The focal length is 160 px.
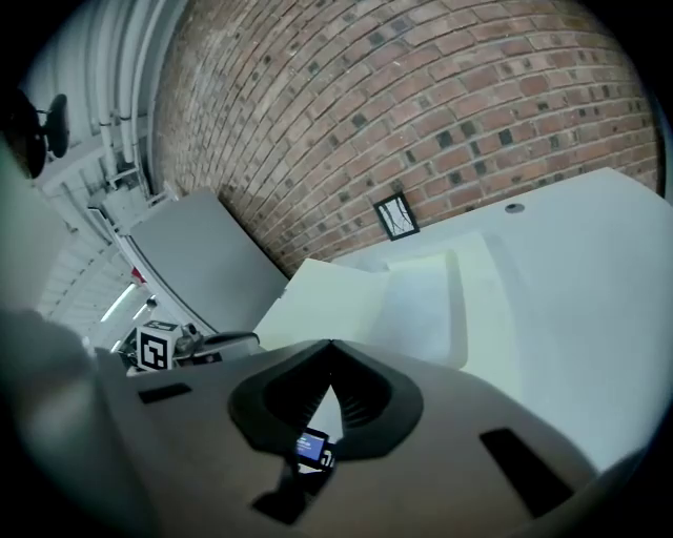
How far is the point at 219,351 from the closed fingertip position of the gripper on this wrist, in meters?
0.196

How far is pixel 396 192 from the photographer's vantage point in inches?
19.09

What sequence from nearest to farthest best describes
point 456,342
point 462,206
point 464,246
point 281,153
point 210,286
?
point 456,342 → point 464,246 → point 462,206 → point 281,153 → point 210,286

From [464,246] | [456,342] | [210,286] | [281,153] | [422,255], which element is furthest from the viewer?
[210,286]

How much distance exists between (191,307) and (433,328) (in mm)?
874

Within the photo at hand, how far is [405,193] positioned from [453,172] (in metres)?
0.165

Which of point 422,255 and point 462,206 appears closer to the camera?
point 422,255

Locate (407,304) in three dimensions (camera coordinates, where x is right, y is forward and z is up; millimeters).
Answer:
(154, 316, -85)

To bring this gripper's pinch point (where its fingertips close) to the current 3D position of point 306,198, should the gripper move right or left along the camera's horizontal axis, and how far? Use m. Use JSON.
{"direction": "left", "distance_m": 0.112}

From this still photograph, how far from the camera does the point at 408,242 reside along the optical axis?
0.509 m

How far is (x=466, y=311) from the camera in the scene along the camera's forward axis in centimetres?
16.8

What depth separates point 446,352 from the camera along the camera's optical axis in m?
0.194

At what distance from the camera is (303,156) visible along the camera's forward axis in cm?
51.7

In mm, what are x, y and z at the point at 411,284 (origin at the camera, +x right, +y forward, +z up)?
(179, 349, -47)

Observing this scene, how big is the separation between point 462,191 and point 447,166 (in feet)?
0.301

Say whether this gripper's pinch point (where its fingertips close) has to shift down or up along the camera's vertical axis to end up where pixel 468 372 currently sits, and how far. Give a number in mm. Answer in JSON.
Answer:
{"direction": "down", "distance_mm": 59}

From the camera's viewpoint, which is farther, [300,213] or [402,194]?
[300,213]

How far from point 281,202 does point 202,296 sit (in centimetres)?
57.9

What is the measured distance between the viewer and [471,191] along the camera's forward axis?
0.376 metres

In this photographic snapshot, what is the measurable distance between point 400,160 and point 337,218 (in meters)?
0.323

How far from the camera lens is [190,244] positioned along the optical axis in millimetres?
613

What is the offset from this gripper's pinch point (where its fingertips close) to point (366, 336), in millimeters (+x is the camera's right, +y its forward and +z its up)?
(73, 210, -101)

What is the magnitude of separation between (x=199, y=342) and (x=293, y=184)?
620 millimetres

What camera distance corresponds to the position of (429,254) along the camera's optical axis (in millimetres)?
351

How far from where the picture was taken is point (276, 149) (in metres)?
0.532

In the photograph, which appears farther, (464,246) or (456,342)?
(464,246)

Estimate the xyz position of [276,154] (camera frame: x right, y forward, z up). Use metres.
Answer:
(-0.237, 0.547, 0.440)
